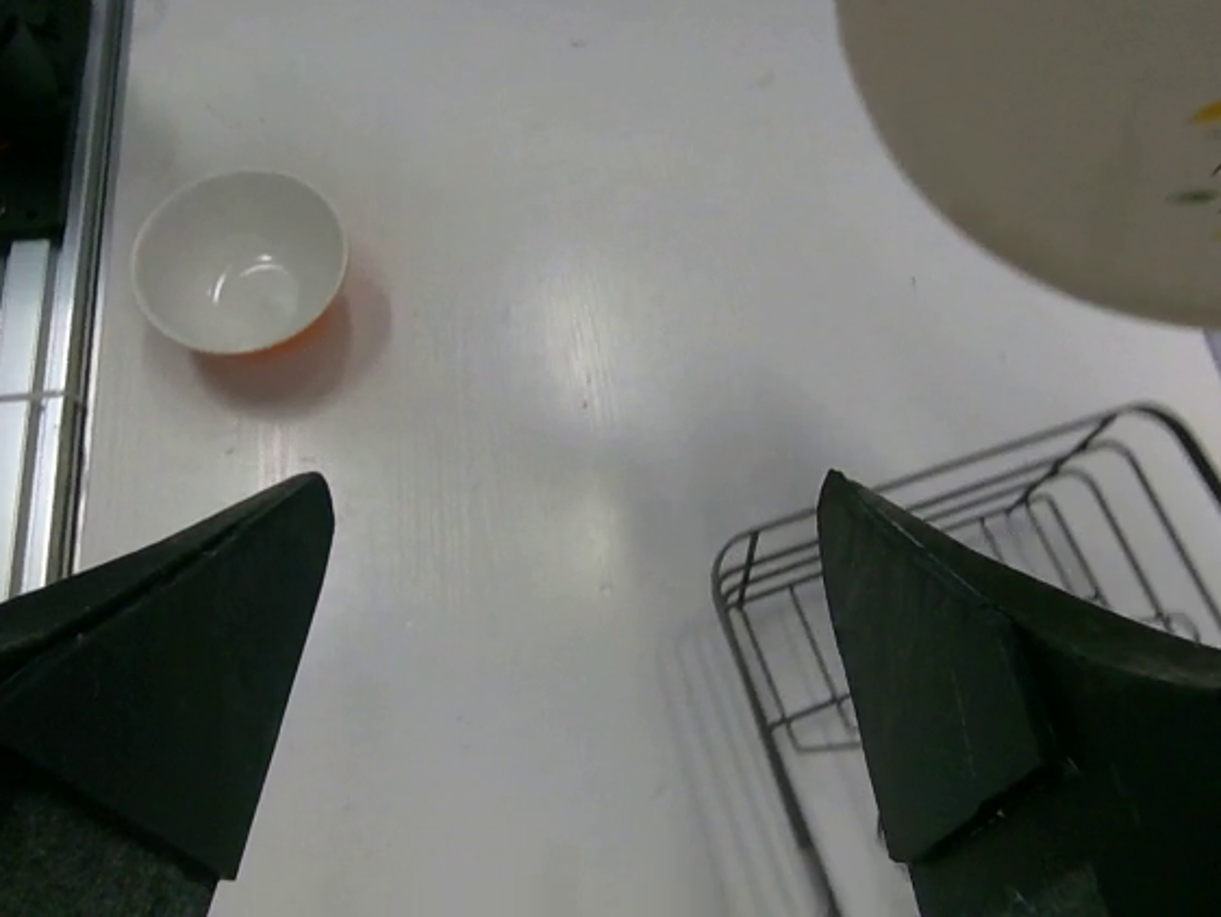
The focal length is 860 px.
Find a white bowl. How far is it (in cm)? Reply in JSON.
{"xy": [240, 259], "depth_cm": 50.5}
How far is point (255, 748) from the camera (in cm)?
12.0
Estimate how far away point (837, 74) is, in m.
0.619
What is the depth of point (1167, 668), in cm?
6.8
